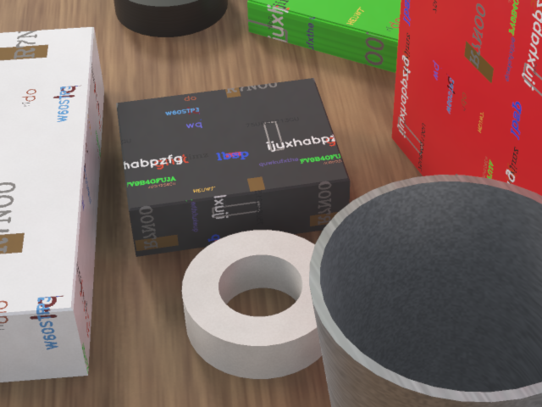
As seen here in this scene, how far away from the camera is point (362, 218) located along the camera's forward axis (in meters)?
0.32

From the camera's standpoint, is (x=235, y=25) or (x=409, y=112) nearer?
(x=409, y=112)

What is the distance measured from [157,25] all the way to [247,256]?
0.617 feet

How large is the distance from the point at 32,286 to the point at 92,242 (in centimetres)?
6.2

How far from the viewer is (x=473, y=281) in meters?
0.34

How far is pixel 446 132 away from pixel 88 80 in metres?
0.16

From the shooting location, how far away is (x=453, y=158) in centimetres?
44.0

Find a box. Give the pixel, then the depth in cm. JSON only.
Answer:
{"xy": [229, 164], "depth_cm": 44.2}

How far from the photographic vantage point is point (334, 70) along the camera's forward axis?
53.5 centimetres

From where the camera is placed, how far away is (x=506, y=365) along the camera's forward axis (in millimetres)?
348

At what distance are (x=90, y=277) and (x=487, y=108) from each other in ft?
0.55

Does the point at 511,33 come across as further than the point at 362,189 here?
No

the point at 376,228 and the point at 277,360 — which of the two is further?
the point at 277,360

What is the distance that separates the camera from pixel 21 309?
0.37 meters

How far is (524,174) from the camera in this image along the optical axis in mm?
390

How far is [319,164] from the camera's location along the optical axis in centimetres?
44.1

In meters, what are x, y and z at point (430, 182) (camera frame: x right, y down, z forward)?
(0.048, -0.006, 0.318)

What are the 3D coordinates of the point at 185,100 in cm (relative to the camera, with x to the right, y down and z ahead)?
(-3.8, -4.6, 47.5)
